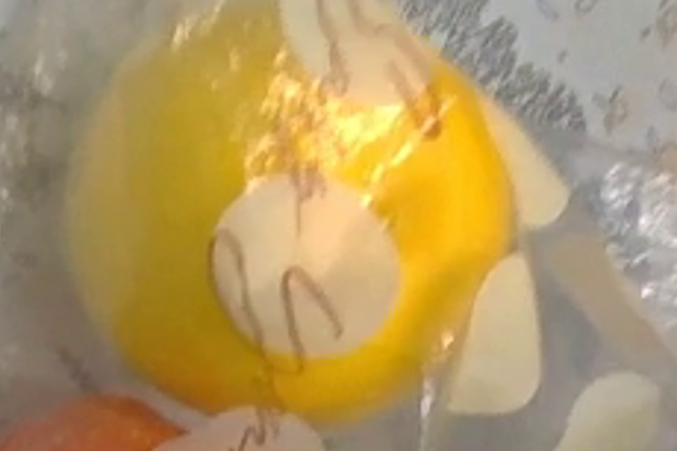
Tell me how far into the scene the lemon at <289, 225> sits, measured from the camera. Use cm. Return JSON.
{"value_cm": 17.5}

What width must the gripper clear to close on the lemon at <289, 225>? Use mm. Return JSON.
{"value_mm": 70}

